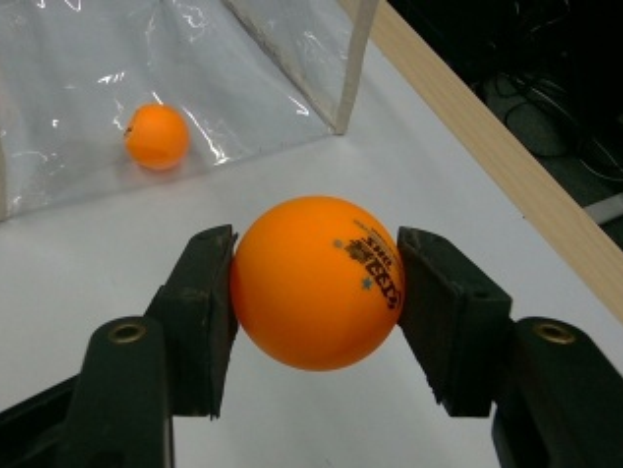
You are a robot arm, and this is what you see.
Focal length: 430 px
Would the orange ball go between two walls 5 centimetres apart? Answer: Yes
